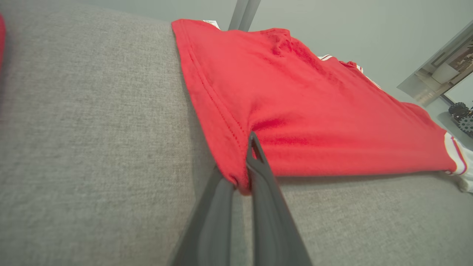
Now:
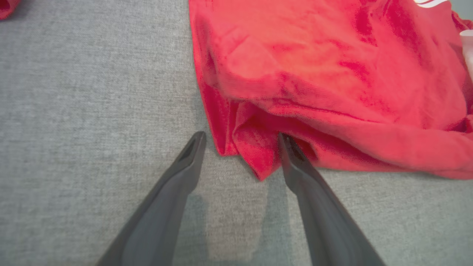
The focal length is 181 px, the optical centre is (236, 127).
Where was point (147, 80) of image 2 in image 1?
[146, 234]
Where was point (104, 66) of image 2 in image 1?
[88, 223]
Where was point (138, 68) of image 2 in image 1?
[133, 217]
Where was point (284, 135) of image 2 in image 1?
moved
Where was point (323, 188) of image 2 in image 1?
on the gripper
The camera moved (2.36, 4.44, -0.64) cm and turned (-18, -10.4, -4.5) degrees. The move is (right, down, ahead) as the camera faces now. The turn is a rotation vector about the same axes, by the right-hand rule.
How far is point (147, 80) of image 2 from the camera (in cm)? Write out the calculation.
In image 1: (146, 234)
Lens distortion: small
Corrected for the turn = (146, 234) rotated by (18, 10.4, 4.5) degrees = (187, 158)
Disparity in y = 158 - 80 = 78 px
Pixels from centre = 158 - 127 = 31 px
Depth = (focal length × move down - pixels from centre × move ahead) / disparity = (181 × 4.44 - 31 × (-0.64)) / 78 = (803.64 - (-19.84)) / 78 = 823.48 / 78 = 10.6 cm
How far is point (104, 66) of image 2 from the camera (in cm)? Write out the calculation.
In image 1: (88, 223)
Lens distortion: too large to triangulate
Depth by eye ≈ 9.9 cm
